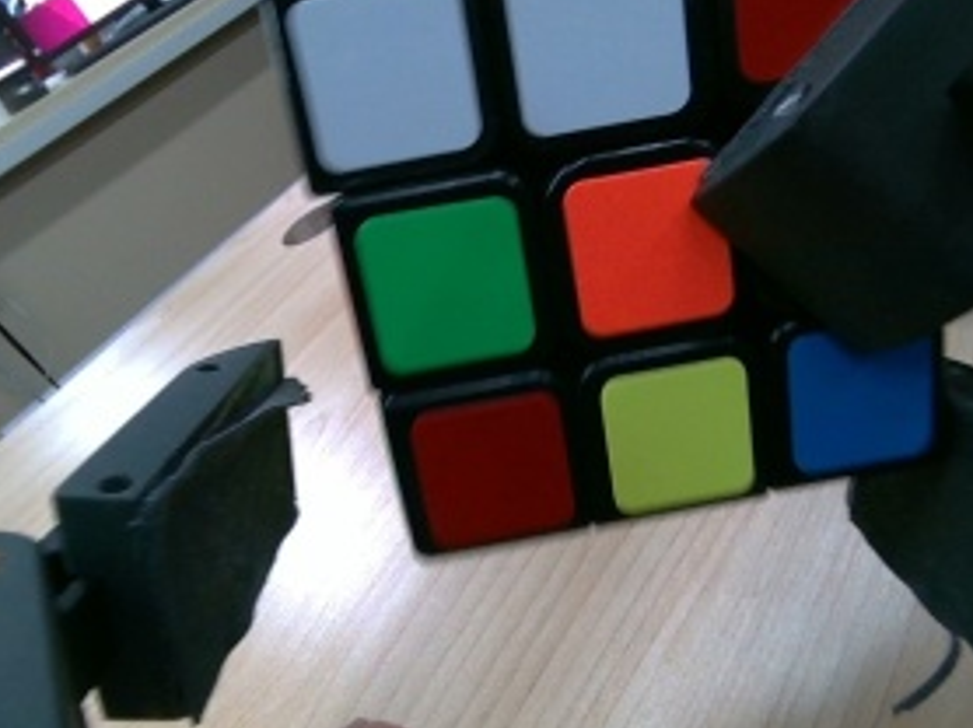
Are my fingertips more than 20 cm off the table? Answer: No
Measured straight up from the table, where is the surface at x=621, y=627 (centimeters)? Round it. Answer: 0
